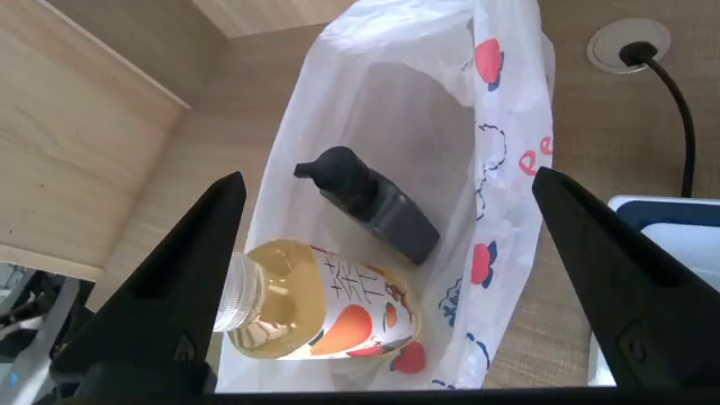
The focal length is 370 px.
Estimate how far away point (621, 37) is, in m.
0.321
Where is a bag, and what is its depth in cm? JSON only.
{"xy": [421, 91], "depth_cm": 34.2}
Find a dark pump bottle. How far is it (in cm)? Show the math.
Pixel: (358, 190)
Opposite edges: (356, 218), (386, 178)
Size in pixels = sqrt((386 - 356)^2 + (218 - 178)^2) = 50 px
Actual size: about 3.1 cm
Distance from the camera = focal length * actual size / size in pixels = 370 * 3.1 / 50 = 22.9 cm
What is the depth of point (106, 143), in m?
0.509
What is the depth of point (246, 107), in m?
0.546
